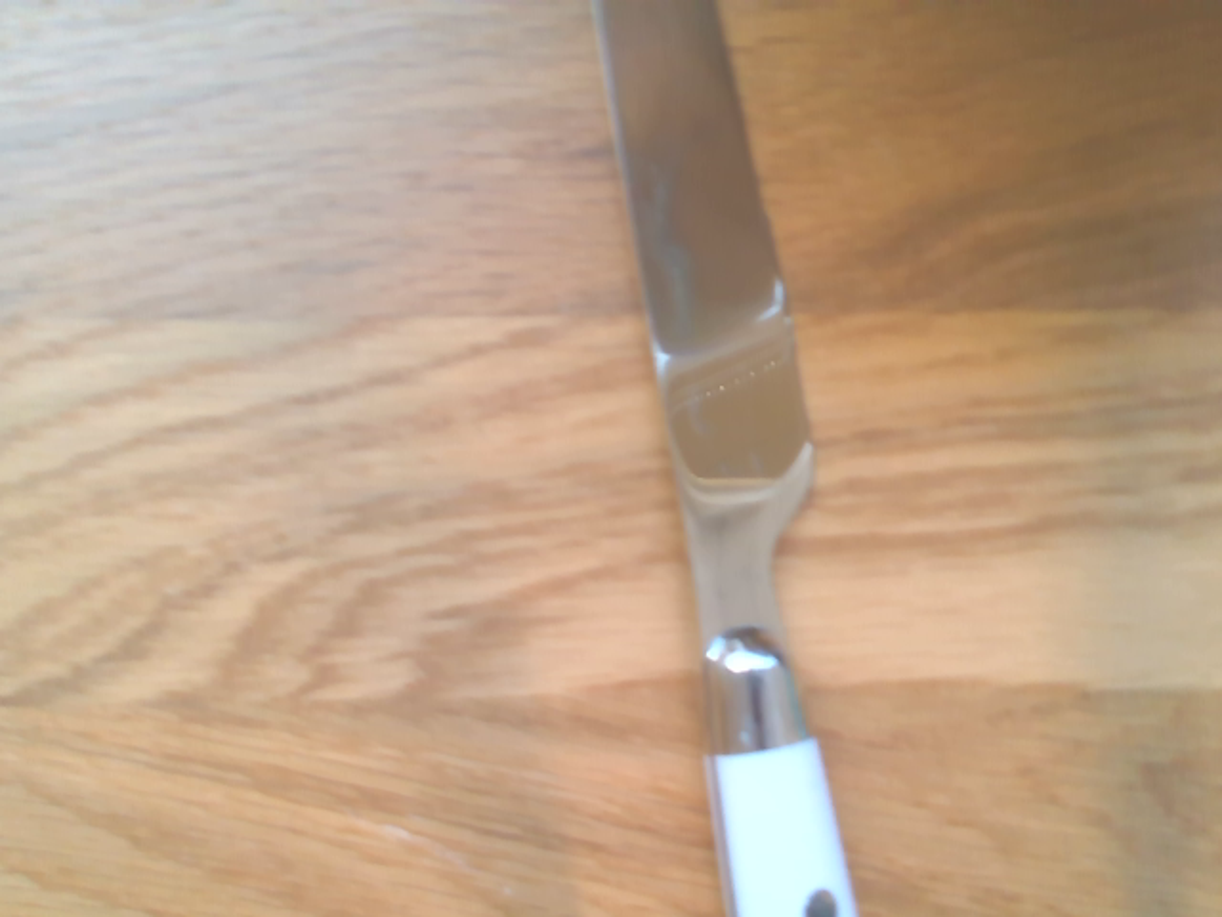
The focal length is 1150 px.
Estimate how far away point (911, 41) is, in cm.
15.6
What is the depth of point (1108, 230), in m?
0.155
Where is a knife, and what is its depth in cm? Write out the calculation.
Location: (707, 253)
Endpoints: (674, 465), (812, 445)
Apparent span = √((812 - 674)² + (465 - 445)²) = 139 px
True span ≈ 1.8 cm
Depth = focal length · true span / apparent span = 1150 · 1.8 / 139 = 14.9 cm
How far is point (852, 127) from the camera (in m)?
0.155
